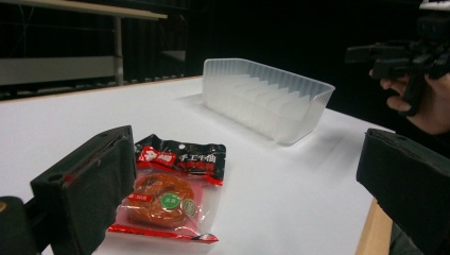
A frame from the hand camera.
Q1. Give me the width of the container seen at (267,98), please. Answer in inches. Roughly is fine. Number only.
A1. 9

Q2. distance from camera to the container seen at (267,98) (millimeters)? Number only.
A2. 409

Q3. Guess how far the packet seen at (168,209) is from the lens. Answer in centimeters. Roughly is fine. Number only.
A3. 21

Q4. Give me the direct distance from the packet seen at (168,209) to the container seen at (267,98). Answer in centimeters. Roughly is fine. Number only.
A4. 27

